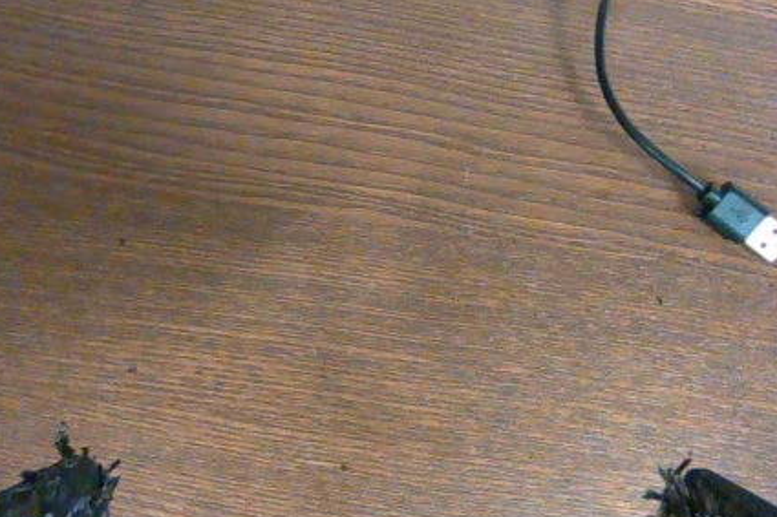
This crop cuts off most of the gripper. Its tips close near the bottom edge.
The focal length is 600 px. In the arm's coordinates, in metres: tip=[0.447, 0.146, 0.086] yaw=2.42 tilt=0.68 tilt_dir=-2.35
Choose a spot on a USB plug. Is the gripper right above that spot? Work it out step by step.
USB plug: at (735, 212)
Where the gripper would land: (383, 458)
Gap right in the image ≈ 0.121 m
Gap up in the image ≈ 0.084 m
Image right, in the arm's axes = (cos(yaw), sin(yaw)) = (cos(2.42), sin(2.42)) = (-0.751, 0.661)
Image up, in the arm's axes = (-sin(yaw), cos(yaw)) = (-0.661, -0.751)
Move = gap right × image right + gap up × image up = 0.121 × (-0.751, 0.661) + 0.084 × (-0.661, -0.751) = (-0.146, 0.017) m
Goal = tip + move = (0.447, 0.146) + (-0.146, 0.017) = (0.301, 0.163) m
Distance to move = √((-0.146)² + 0.017²) = 0.147 m
Lined up (within 0.02 m)? 0.147 ≥ 0.02, so no
